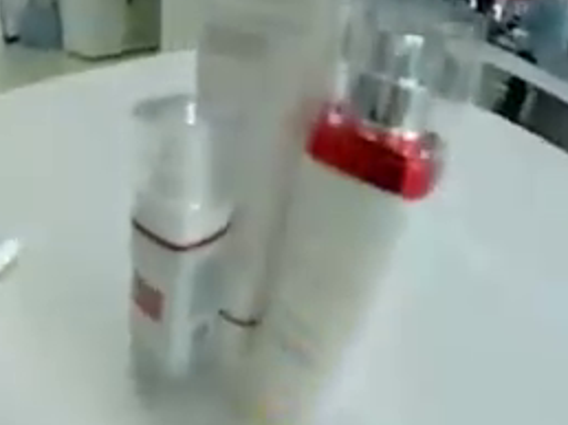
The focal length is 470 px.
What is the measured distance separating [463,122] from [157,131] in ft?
2.46

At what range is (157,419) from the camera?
176mm

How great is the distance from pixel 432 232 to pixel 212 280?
0.885 ft

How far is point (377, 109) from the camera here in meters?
0.12

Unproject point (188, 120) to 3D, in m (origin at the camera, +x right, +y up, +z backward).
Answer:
(-0.028, 0.028, -0.136)

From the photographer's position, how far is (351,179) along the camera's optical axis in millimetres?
123

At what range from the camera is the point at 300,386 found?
0.16 metres

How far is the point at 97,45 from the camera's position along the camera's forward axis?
3.21m

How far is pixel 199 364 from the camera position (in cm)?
18.9

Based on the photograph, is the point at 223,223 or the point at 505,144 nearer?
the point at 223,223

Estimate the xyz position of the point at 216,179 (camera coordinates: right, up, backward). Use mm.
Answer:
(-21, 11, -147)

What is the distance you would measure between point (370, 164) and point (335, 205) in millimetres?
16

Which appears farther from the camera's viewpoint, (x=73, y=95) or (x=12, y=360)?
(x=73, y=95)

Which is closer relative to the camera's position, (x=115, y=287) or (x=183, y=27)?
(x=115, y=287)

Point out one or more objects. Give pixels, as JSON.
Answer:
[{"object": "red label band", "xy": [373, 150]}]

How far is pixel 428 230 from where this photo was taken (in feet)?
1.26

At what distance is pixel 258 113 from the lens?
145 millimetres

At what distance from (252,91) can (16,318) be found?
16.8 centimetres
